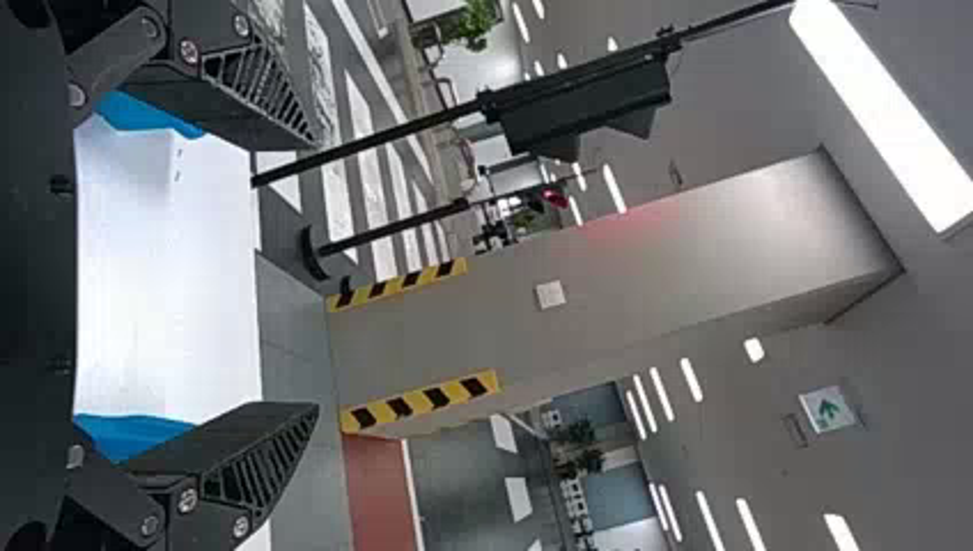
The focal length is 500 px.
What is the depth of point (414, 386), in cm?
241.9
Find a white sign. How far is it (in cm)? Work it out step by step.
Location: (829, 412)
Endpoints: (808, 418), (846, 402)
Apparent span = sqrt((846 - 808)^2 + (418 - 402)^2) = 41 px
Physical span: about 24.1 cm
Distance = focal length * physical span / apparent span = 500 * 24.1 / 41 = 293.9 cm
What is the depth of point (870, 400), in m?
2.743
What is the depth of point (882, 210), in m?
2.216
